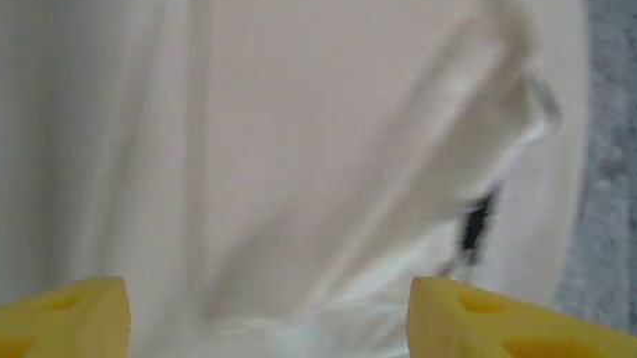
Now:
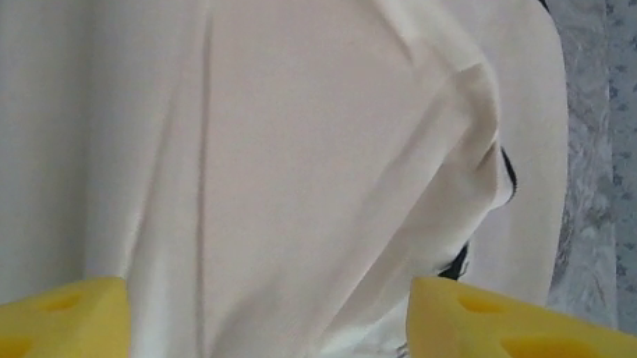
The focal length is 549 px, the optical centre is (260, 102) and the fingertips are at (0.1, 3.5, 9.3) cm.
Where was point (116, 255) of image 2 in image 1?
[94, 179]
